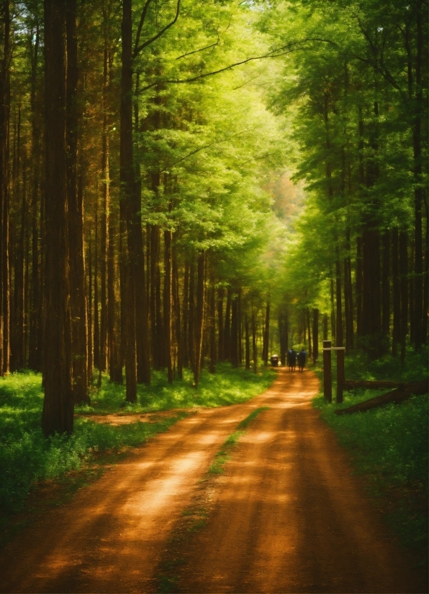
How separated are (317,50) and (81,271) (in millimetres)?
11743

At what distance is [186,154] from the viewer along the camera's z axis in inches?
797

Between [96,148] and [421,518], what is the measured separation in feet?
55.9

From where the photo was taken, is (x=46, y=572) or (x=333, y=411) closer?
(x=46, y=572)

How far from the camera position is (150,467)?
35.8 feet

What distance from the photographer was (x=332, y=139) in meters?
24.0

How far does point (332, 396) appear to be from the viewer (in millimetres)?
22344

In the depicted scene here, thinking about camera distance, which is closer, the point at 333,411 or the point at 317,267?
the point at 333,411

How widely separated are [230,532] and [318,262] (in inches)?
866

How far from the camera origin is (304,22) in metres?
20.4

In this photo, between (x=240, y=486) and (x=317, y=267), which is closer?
(x=240, y=486)

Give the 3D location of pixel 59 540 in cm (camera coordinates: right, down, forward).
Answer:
(-192, 302, 705)

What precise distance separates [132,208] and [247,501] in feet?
40.5

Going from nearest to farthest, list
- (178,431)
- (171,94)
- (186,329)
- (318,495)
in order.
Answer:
(318,495), (178,431), (171,94), (186,329)

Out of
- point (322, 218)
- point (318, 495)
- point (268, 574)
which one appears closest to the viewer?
point (268, 574)

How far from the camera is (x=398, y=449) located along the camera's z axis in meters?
10.1

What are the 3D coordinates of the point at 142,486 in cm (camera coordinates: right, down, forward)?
(-120, 318, 954)

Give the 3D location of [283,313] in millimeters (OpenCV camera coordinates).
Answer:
(7700, 1875, 63094)

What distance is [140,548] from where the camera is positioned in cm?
671

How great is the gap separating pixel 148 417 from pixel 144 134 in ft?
31.6

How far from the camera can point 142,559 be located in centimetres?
639

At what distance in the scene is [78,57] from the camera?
741 inches

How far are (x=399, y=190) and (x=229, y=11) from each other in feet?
26.1
